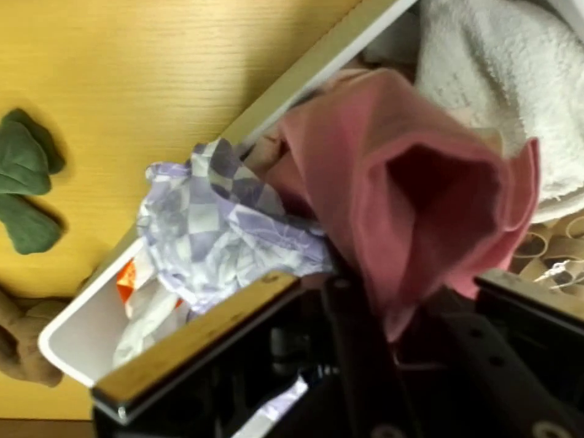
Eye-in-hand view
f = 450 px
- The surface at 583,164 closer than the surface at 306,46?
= yes
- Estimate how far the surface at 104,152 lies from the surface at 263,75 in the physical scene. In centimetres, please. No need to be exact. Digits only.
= 17
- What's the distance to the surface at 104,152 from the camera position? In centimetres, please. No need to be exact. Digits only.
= 42
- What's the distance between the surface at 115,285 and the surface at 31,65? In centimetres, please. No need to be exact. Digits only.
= 20
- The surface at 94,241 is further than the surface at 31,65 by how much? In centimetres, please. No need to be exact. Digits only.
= 10
